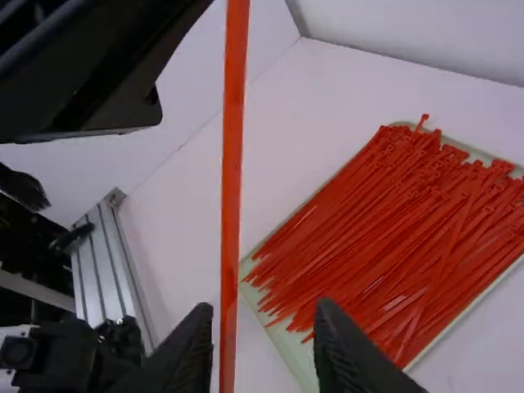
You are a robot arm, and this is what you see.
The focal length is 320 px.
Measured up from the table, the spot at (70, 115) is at 0.38 meters.
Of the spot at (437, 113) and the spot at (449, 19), the spot at (437, 113) is lower.
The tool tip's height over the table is 0.32 meters.
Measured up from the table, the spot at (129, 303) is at 0.03 meters.
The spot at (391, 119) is 0.00 meters above the table.
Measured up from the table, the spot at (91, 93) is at 0.38 meters.
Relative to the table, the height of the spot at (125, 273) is 0.03 meters.
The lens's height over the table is 0.40 meters.
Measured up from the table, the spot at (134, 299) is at 0.03 meters.
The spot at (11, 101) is 0.39 meters above the table.
